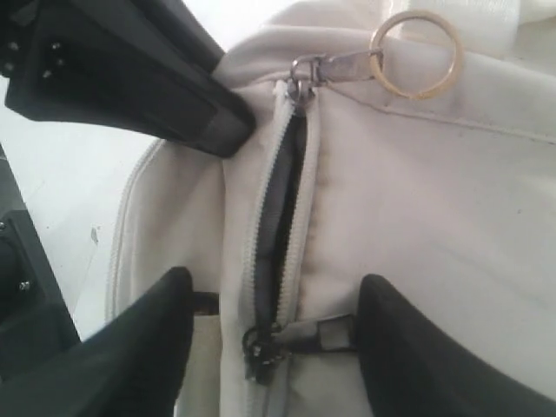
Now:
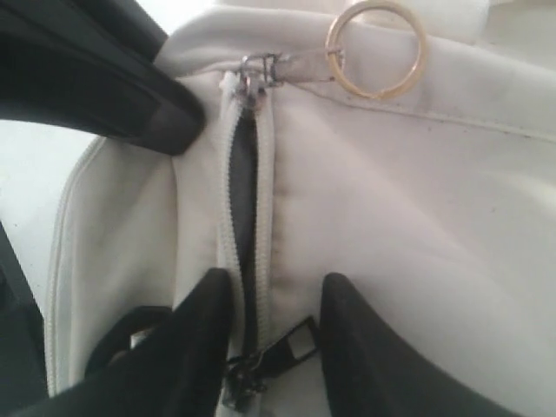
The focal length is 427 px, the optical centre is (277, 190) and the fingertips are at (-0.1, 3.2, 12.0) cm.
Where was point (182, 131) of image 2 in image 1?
[234, 135]
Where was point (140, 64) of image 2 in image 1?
[201, 76]
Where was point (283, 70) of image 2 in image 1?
[328, 71]
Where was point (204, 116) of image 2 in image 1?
[255, 122]
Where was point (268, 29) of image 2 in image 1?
[316, 44]
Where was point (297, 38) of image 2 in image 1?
[341, 48]
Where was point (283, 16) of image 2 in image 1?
[327, 32]
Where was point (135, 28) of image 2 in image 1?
[196, 43]
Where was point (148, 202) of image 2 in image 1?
[198, 200]
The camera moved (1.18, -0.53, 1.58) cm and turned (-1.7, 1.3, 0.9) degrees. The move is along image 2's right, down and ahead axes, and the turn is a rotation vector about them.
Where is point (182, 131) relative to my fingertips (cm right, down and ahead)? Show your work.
Same point in image 1: (234, 135)
Lens distortion: small
Corrected for the turn = (234, 135) rotated by (1.7, -1.3, -0.9) degrees = (223, 123)
Disparity in x = 223 − 182 = 41 px
Pixels from centre = 223 − 277 = -54 px
Depth = (focal length × move right − pixels from centre × move ahead) ÷ disparity = (427 × 1.18 − (-54) × 1.58) ÷ 41 = (503.86 − (-85.32)) ÷ 41 = 589.18 ÷ 41 = 14.4 cm
Right of the camera = (x − centre x) × depth ÷ focal length = (182 − 277) × 14.4 ÷ 427 = -3.2 cm
Down from the camera = (y − centre y) × depth ÷ focal length = (131 − 190) × 14.4 ÷ 427 = -2.0 cm
From the fingertips = (right, down, depth) − fingertips = (-3.2, -2.0, 14.4) − (-0.1, 3.2, 12.0) = (-3.1, -5.2, 2.4) cm
Between the fingers? no
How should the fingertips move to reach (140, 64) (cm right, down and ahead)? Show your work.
Same point in image 1: (201, 76)
Lens distortion: small
Corrected for the turn = (201, 76) rotated by (1.7, -1.3, -0.9) degrees = (188, 63)
Disparity in x = 188 − 140 = 48 px
Pixels from centre = 188 − 277 = -89 px
Depth = (focal length × move right − pixels from centre × move ahead) ÷ disparity = (427 × 1.18 − (-89) × 1.58) ÷ 48 = (503.86 − (-140.62)) ÷ 48 = 644.48 ÷ 48 = 13.4 cm
Right of the camera = (x − centre x) × depth ÷ focal length = (140 − 277) × 13.4 ÷ 427 = -4.3 cm
Down from the camera = (y − centre y) × depth ÷ focal length = (64 − 190) × 13.4 ÷ 427 = -4.0 cm
From the fingertips = (right, down, depth) − fingertips = (-4.3, -4.0, 13.4) − (-0.1, 3.2, 12.0) = (-4.2, -7.2, 1.4) cm
Between the fingers? no
